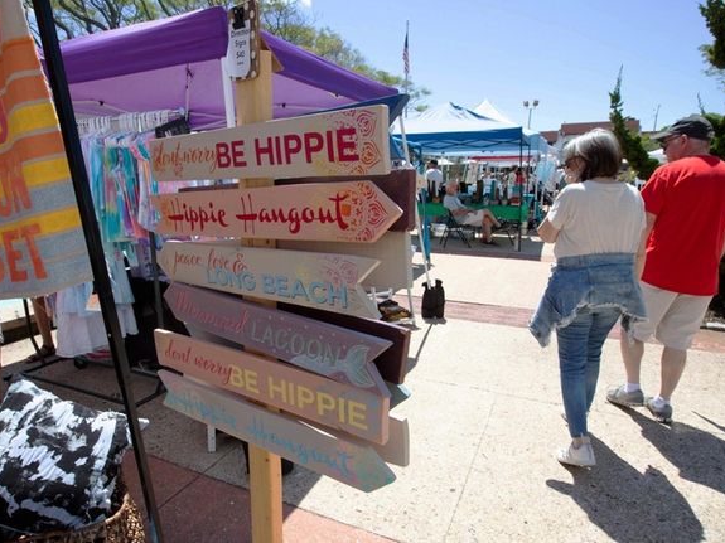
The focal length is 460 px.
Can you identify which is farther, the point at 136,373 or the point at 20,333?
the point at 20,333

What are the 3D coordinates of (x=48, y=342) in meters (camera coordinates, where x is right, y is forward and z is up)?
(-3.02, 4.12, -0.68)

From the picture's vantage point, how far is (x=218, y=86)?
4.12 metres

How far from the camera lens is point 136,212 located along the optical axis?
10.00 ft

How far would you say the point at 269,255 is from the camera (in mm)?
1276

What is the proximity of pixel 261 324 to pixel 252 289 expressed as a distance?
0.11 m

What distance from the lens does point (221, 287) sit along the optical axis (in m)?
1.40

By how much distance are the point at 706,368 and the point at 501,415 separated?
2026 millimetres

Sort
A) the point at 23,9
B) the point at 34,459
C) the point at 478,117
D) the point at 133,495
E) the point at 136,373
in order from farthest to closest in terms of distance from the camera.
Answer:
the point at 478,117 → the point at 136,373 → the point at 133,495 → the point at 34,459 → the point at 23,9

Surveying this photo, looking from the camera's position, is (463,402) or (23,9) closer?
(23,9)

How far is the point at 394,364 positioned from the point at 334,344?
0.52 ft

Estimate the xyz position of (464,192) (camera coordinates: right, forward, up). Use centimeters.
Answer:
(318, 1500, 253)

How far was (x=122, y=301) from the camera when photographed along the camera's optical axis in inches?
128

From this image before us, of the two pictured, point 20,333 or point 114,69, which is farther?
point 20,333

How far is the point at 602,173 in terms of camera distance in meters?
2.30

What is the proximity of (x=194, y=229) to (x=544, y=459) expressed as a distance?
2306 millimetres

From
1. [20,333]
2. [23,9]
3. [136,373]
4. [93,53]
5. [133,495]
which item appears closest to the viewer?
[23,9]

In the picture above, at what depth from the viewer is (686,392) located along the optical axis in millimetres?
3559

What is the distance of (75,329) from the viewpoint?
327cm

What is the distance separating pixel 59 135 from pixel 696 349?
5102 millimetres

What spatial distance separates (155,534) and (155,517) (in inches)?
3.8

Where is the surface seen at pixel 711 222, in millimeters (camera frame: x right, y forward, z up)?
(2000, 2877, 285)

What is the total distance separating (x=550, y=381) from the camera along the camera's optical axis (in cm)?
366
